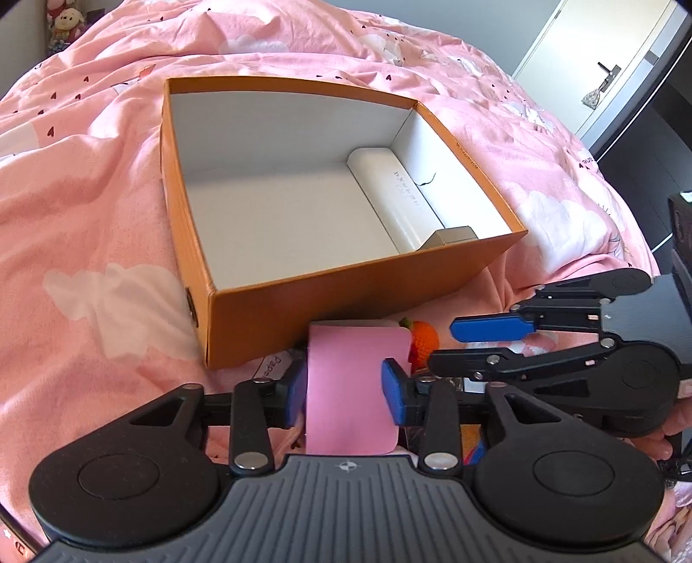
| pink notebook pixel | (350, 389) |
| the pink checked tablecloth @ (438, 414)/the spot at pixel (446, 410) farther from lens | not found |
| how much farther the spot at pixel (467, 123) is than the pink duvet @ (87, 216) | 0.187 metres |
